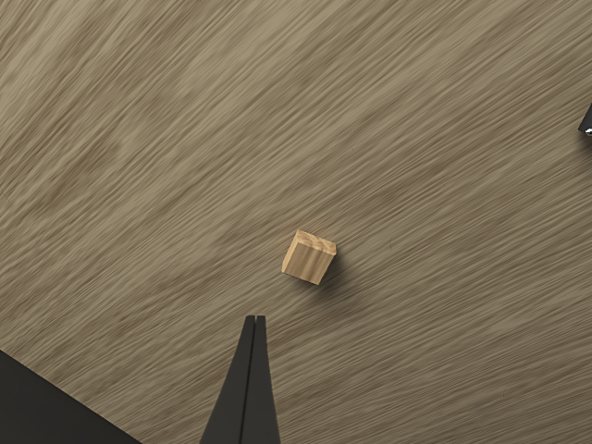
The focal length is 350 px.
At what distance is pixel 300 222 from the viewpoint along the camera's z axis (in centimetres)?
23.5

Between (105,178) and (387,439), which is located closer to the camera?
(105,178)

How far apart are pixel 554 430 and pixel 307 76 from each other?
0.374m

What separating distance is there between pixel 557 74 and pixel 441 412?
279mm

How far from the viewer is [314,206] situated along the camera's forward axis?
9.04 inches

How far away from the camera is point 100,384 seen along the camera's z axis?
319mm

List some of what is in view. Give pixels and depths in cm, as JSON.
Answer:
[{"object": "block", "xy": [309, 257], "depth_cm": 22.9}]

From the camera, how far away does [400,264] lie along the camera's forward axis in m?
0.247

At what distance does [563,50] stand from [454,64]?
5.5 cm

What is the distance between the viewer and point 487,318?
26.5 cm

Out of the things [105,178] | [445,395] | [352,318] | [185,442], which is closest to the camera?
[105,178]

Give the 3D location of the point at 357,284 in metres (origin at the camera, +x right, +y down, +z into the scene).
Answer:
(0.044, 0.045, 0.256)

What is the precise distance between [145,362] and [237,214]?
168 millimetres

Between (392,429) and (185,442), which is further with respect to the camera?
(185,442)

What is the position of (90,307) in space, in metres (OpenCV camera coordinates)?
(-0.161, 0.067, 0.277)

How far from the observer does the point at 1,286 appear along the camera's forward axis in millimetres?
271

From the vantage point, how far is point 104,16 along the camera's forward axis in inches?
7.28

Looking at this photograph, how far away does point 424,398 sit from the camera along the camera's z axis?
0.308 meters
